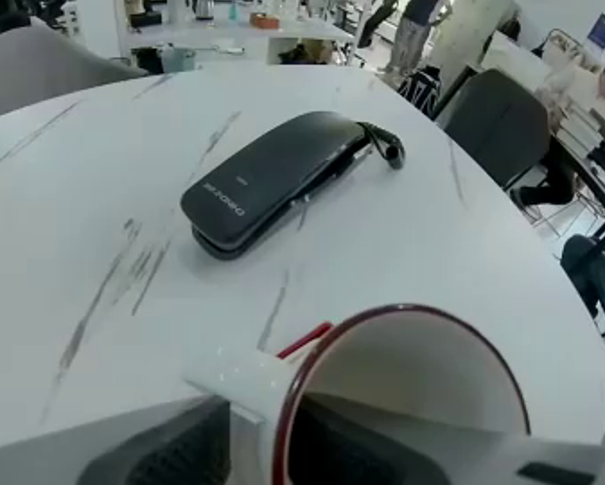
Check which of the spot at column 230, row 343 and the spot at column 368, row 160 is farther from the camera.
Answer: the spot at column 368, row 160
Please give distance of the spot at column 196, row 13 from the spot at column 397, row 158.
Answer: around 252.6 cm
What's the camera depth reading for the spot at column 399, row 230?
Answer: around 26.3 cm
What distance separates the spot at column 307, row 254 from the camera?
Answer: around 21.9 cm
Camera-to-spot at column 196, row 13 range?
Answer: around 178.4 cm
